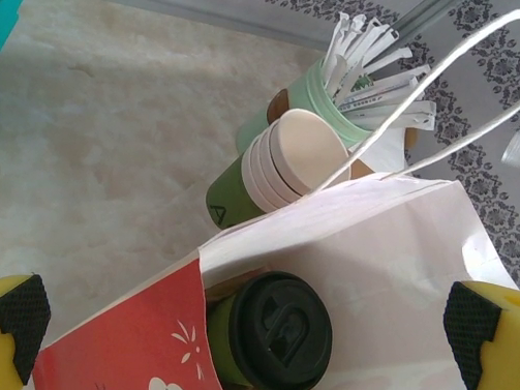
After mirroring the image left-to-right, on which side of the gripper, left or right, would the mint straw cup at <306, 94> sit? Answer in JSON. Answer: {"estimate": "left"}
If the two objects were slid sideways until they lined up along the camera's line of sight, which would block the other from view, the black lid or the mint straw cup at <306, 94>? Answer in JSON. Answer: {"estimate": "the black lid"}
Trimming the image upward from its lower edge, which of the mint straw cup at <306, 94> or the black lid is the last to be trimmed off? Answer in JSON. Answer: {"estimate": "the mint straw cup"}
